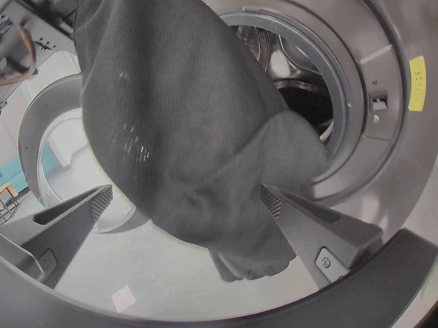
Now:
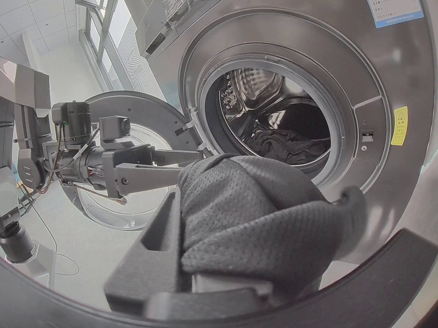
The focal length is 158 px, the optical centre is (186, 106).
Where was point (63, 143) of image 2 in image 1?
moved
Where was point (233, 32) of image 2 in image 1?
out of view
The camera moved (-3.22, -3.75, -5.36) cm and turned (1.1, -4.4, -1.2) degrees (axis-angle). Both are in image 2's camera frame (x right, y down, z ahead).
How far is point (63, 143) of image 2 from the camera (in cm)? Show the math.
Same point in image 1: it moved, so can't triangulate
Depth ≈ 18.3 cm
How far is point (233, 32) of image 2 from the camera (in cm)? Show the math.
Same point in image 1: out of view, so can't triangulate
Depth ≈ 23.5 cm
